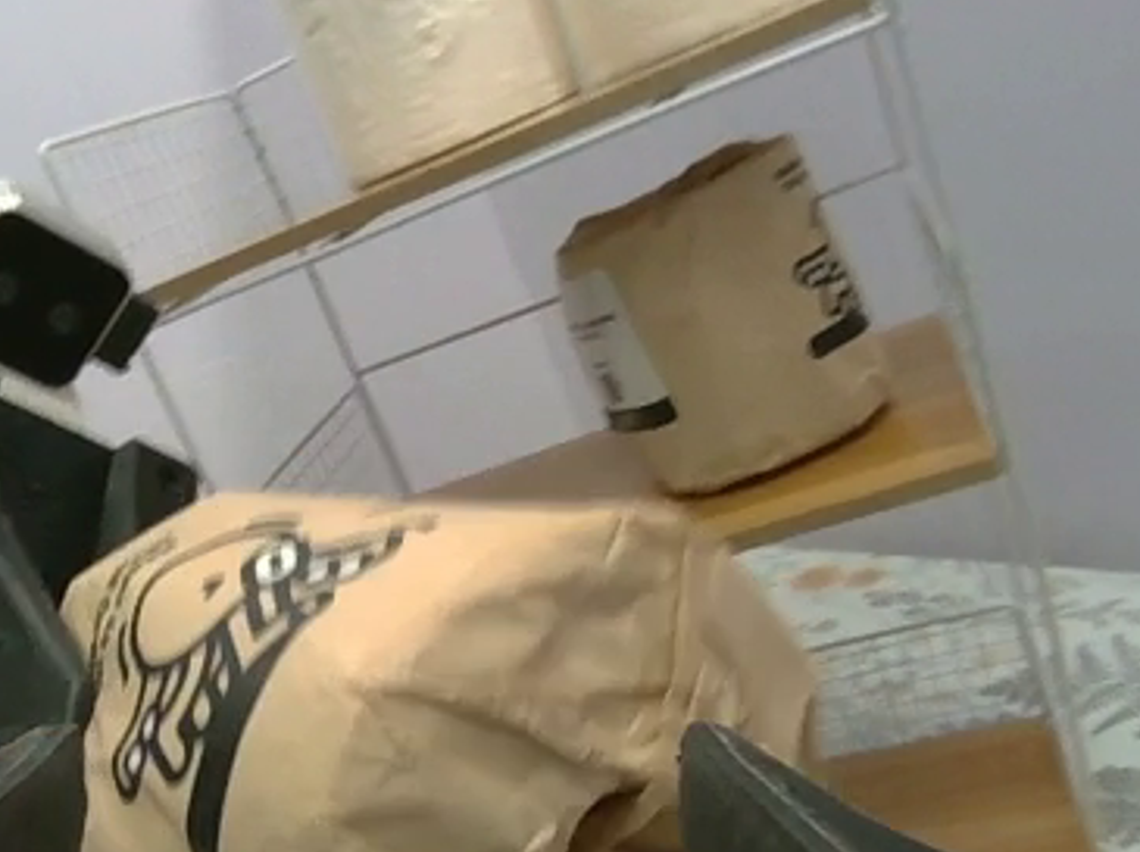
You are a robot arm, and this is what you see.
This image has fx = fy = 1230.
The span of the printed tan roll at (713,301) from edge to edge is 0.10 m.
